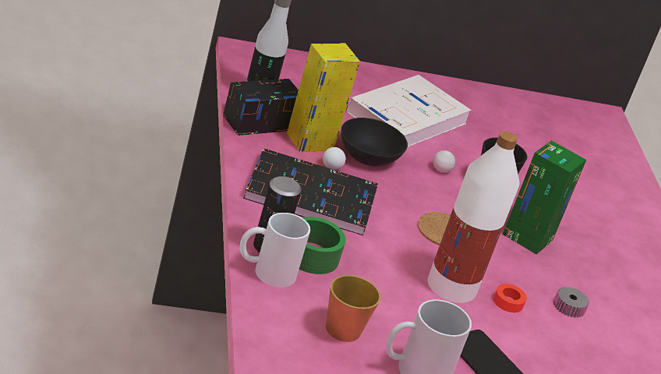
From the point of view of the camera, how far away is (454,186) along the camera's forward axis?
267.6cm

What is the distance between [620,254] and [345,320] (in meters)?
0.68

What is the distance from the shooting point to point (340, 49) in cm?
258.3

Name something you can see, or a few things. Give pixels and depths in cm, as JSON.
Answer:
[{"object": "ball", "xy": [334, 158], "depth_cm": 259.0}]

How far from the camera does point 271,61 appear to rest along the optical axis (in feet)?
8.79

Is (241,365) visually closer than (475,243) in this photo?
Yes

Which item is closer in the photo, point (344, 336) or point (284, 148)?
point (344, 336)

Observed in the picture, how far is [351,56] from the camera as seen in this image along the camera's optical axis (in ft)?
8.44

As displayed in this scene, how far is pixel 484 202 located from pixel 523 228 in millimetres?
309

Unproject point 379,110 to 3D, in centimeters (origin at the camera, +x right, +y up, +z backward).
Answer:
(9.8, 15.1, -277.4)

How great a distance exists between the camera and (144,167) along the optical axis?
378.0 centimetres

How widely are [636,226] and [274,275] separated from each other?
0.82 meters

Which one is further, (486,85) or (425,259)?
(486,85)

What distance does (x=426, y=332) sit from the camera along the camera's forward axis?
6.957 feet

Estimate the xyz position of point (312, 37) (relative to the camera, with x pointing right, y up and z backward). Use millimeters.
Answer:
(-38, 315, -2951)

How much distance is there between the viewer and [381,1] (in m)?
2.92

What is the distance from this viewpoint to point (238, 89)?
2.62m

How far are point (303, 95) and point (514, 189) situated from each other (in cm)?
52.1
